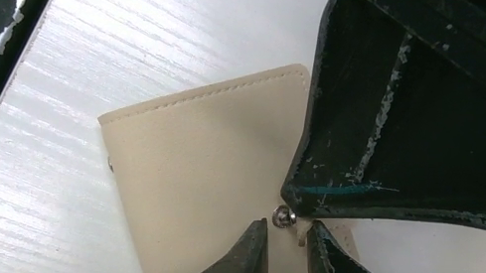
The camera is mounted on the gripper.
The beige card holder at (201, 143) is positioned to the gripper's left.
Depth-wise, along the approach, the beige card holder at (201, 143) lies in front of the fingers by 3 cm.
